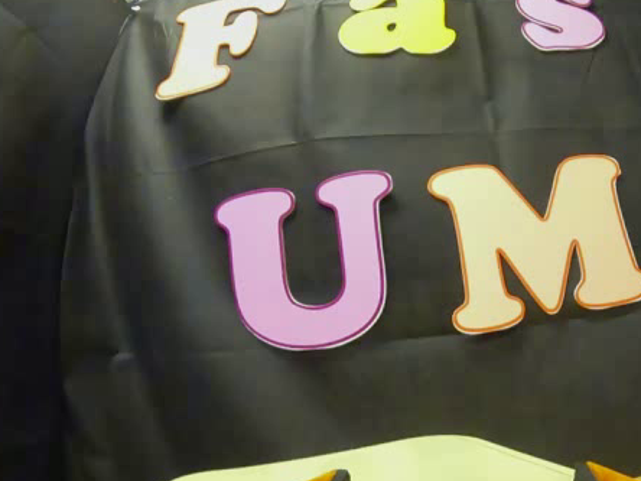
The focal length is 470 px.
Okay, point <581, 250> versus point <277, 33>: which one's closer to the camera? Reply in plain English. Should be point <581, 250>.
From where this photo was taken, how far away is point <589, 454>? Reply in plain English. About 544 millimetres from the camera.
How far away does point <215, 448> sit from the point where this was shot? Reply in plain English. Somewhere near 681 millimetres.
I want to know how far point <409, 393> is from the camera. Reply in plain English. I'd say 632 millimetres.
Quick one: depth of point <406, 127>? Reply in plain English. Roughly 739 millimetres.
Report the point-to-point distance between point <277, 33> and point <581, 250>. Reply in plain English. 742 millimetres or so.
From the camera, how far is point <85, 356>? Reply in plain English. That's 764 millimetres.
